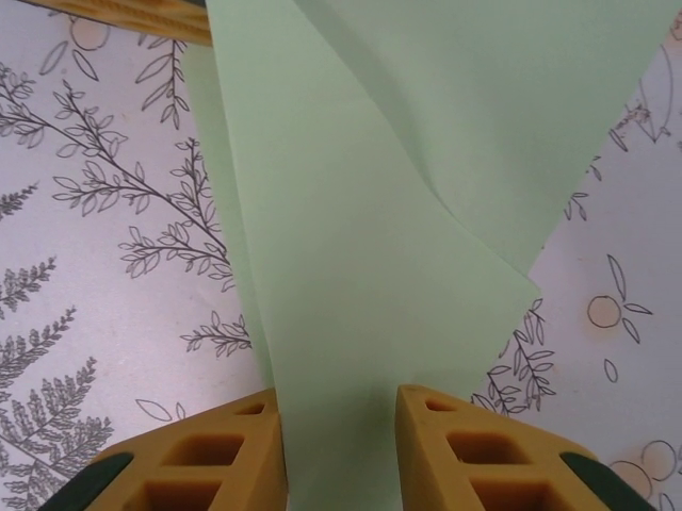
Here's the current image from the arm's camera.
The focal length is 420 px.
What's the depth of the folded paper at (373,245) in this frame?
=> approx. 9.2cm
What is the distance between the folded paper at (373,245) and the point at (532,161), measured point to point?
=> approx. 4.4cm
Relative to the camera, is the point at (520,280) farther off than the point at (264,483)?
=> yep
From where this photo was taken, how far away is the point at (532,161)?
=> approx. 9.9cm
How far from the camera would you say the point at (644,470) is?
=> approx. 10.3cm
Is the point at (378,311) more distant from the camera than 20cm?
=> nope
What is the distance between the camera and the point at (47,287)?
=> approx. 9.9cm
